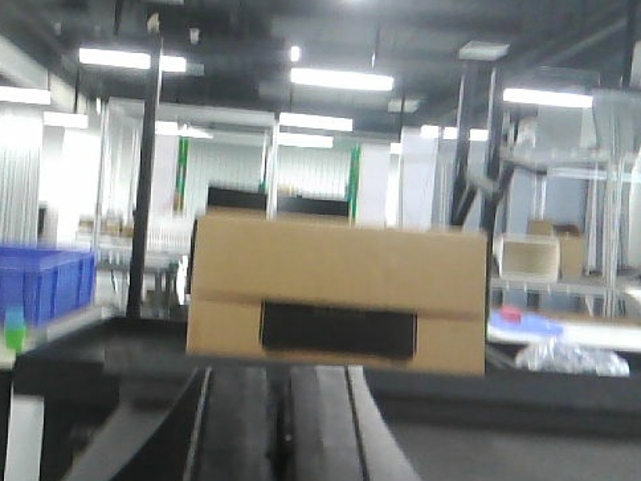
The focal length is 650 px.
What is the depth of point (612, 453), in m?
0.903
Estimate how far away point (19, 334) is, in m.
1.399
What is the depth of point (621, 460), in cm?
88.0
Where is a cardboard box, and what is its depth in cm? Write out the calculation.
Location: (334, 297)
Edges: (192, 281), (486, 304)
Span in pixels = sqrt((486 - 192)**2 + (304 - 281)**2) = 295 px
Real span ~ 45.1 cm
Depth = focal length * real span / span in pixels = 650 * 45.1 / 295 = 99.4 cm
